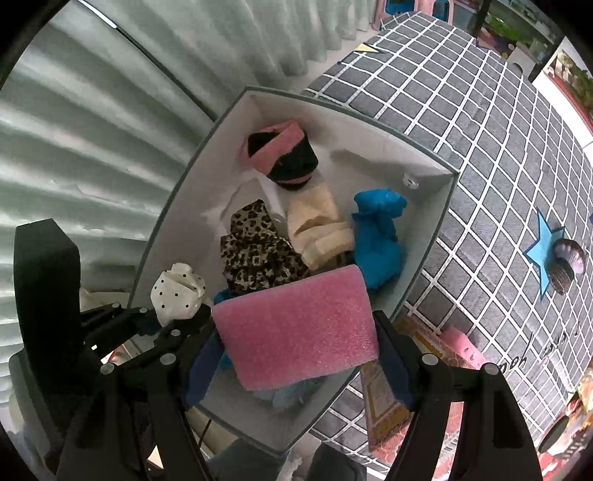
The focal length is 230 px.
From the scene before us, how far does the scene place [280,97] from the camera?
169mm

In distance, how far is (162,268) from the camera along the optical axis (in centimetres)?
20.4

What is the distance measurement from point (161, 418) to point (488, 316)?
1.047 feet

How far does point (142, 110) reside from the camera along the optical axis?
455mm

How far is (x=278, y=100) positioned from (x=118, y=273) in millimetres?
1007

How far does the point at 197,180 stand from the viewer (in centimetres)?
19.1

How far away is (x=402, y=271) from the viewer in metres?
0.169

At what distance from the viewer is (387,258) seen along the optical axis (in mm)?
176

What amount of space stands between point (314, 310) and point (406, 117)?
27.6 cm

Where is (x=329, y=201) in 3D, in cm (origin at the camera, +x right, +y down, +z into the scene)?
(2.6, -4.5, 19.4)

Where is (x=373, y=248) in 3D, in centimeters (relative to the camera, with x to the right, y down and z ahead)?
(6.5, -0.4, 19.0)

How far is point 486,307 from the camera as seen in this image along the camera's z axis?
0.204 m

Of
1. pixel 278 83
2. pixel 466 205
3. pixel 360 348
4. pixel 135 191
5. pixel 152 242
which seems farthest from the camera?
pixel 278 83

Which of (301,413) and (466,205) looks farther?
(466,205)

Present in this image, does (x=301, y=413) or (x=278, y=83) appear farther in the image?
(x=278, y=83)

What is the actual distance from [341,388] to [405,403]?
0.090 m

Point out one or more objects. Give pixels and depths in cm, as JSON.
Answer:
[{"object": "pink foam sponge", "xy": [296, 326], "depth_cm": 9.4}, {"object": "white polka-dot cloth", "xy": [178, 289], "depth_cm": 15.2}, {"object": "grey checked mat", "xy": [481, 147], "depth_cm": 21.1}, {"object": "yellow packet", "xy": [385, 407], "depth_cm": 11.7}, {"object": "pink-and-black headband", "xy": [281, 155], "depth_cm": 21.0}, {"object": "leopard-print cloth", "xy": [256, 248], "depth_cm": 21.2}]

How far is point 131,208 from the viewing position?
67.8cm
